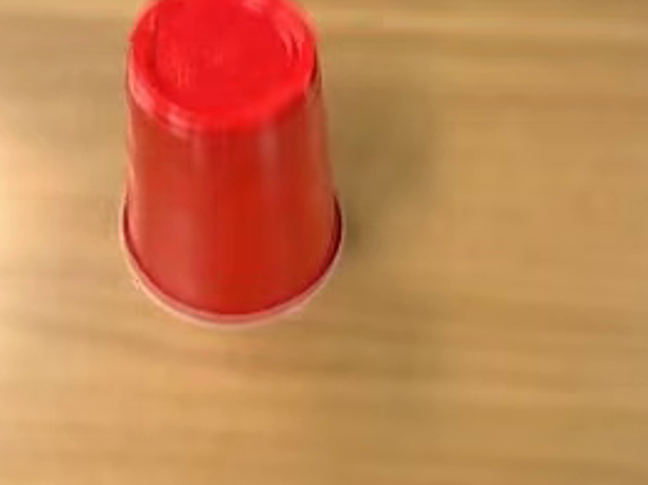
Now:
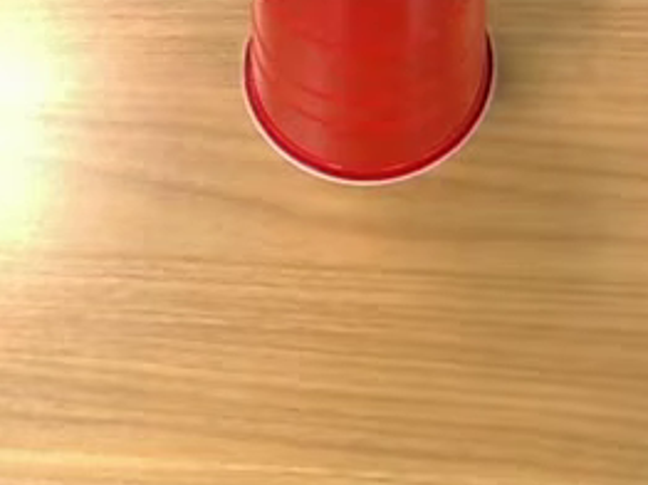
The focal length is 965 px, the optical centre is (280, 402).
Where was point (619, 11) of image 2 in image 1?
[448, 178]
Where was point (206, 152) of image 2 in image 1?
[86, 295]
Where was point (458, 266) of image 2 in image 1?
[313, 397]
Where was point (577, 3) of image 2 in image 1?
[412, 172]
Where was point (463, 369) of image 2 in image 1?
out of view
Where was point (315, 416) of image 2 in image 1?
out of view
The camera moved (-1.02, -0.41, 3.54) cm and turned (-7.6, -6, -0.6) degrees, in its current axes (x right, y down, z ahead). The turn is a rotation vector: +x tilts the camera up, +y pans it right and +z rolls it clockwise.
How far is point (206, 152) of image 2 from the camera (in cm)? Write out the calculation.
Match in image 1: (86, 295)
Lens distortion: small
Without the rotation = (86, 295) rotated by (7.6, 6, 0.6) degrees = (188, 164)
Shift in x = 188 - 206 = -18 px
Pixels from centre = 188 - 280 = -92 px
Depth = (focal length × move right - pixels from centre × move ahead) / shift = (965 × (-1.02) - (-92) × 3.54) / (-18) = (-984.3 - (-325.68)) / (-18) = -658.62 / (-18) = 36.6 cm
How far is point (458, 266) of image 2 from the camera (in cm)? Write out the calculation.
Match in image 1: (313, 397)
Lens distortion: small
Without the rotation = (313, 397) rotated by (7.6, 6, 0.6) degrees = (417, 268)
Shift in x = 417 - 458 = -41 px
Pixels from centre = 417 - 280 = 137 px
Depth = (focal length × move right - pixels from centre × move ahead) / shift = (965 × (-1.02) - 137 × 3.54) / (-41) = (-984.3 - 484.98) / (-41) = -1469.28 / (-41) = 35.8 cm
